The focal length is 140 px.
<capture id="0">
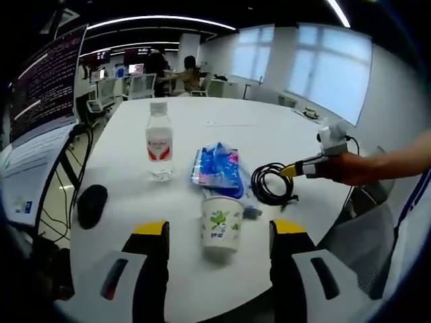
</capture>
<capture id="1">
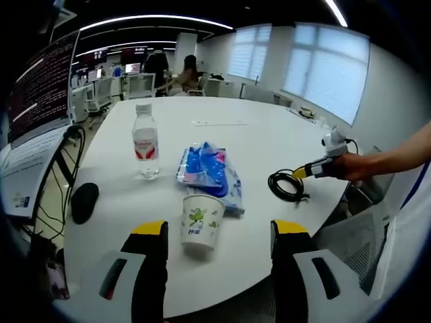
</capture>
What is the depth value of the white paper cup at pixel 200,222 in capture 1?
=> about 7.5 inches
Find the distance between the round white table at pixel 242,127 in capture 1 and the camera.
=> about 25.8 inches
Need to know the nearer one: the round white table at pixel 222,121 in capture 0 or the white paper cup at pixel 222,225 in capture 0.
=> the white paper cup
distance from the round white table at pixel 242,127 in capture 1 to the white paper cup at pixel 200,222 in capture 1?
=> about 21.4 inches
